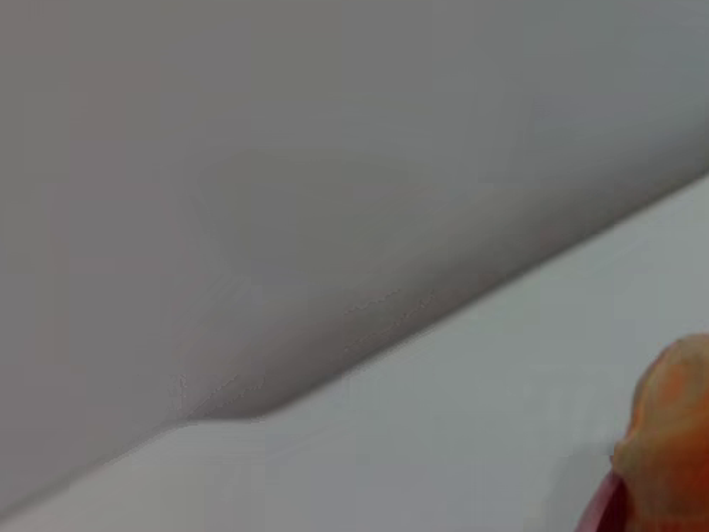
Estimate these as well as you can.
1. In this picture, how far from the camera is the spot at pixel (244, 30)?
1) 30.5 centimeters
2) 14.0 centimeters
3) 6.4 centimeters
1
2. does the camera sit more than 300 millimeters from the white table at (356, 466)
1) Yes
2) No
1
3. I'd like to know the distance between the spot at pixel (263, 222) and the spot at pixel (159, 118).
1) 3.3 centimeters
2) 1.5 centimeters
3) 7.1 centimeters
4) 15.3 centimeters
3
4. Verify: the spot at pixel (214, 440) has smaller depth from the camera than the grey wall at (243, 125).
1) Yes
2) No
2
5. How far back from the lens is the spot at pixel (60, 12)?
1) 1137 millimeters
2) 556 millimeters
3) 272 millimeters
3
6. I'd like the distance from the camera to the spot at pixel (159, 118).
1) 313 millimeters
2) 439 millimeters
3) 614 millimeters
1
